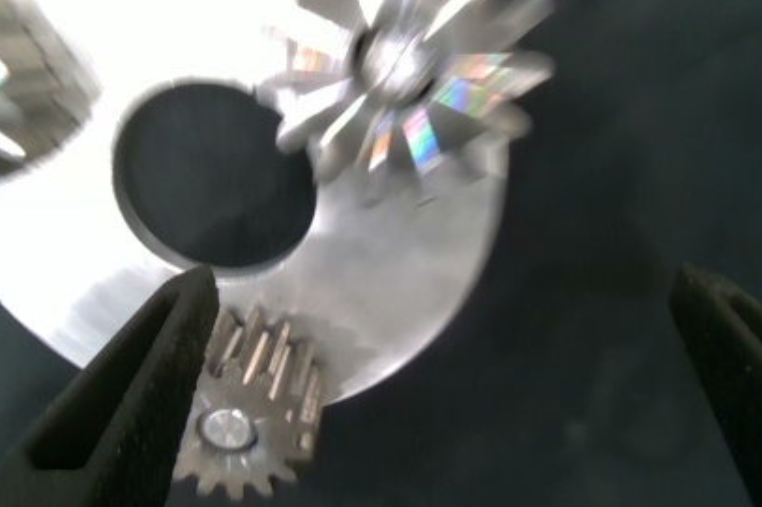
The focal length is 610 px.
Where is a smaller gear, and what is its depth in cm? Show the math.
Location: (249, 438)
Edge pixels: (233, 499), (281, 322)
Size in pixels = √((281 − 233)² + (499 − 322)²) = 183 px
True size ≈ 4.7 cm
Distance from the camera = focal length × true size ÷ size in pixels = 610 × 4.7 ÷ 183 = 15.7 cm
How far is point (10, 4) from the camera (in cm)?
12.8
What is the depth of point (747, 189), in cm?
15.3
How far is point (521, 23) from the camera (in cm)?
10.5
